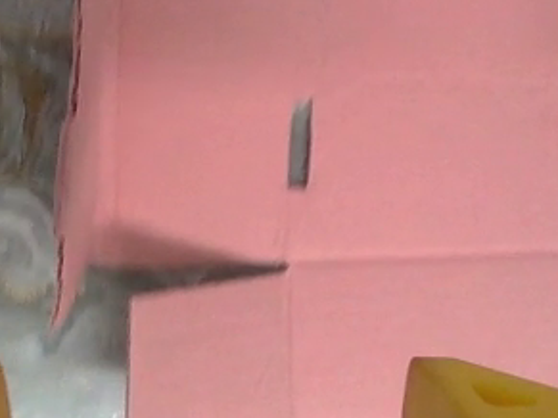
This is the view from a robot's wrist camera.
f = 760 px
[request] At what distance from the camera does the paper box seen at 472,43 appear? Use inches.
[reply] 7.3
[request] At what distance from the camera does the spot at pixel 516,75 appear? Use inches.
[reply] 7.6
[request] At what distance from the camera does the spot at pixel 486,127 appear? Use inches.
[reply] 7.6
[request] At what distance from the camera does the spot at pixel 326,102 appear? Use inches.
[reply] 6.9
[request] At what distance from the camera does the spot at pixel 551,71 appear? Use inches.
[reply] 7.7
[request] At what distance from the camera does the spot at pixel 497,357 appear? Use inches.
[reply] 8.2
